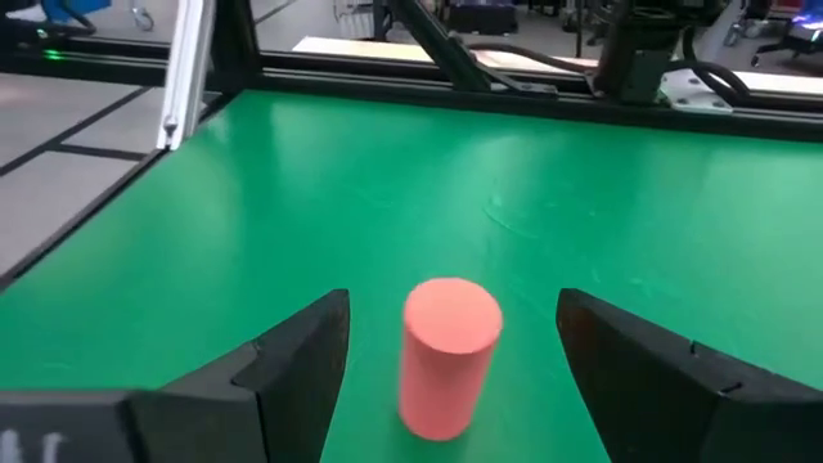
Up or down, in the image from the gripper's camera, to point the fingers at the small pink-red round block?
=> Down
